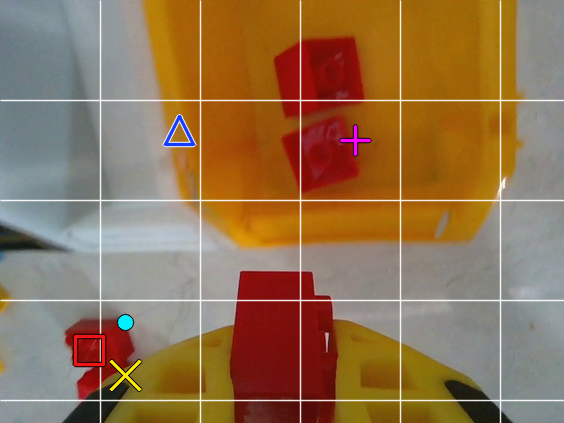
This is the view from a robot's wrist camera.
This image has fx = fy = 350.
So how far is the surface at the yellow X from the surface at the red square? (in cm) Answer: The surface at the red square lies at a distance from the surface at the yellow X of about 25.8 cm.
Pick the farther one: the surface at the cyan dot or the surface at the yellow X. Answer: As for the surface at the cyan dot and the surface at the yellow X, the farther away is the surface at the cyan dot.
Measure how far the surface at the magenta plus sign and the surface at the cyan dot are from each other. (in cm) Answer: Taking depth into account, the surface at the magenta plus sign and the surface at the cyan dot are 23.4 cm apart.
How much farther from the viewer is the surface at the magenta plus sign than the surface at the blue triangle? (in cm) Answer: The difference in camera distance, the surface at the magenta plus sign minus the surface at the blue triangle, is 5.5 cm.
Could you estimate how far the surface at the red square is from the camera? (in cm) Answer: The distance between the lens and the surface at the red square is 27.7 cm.
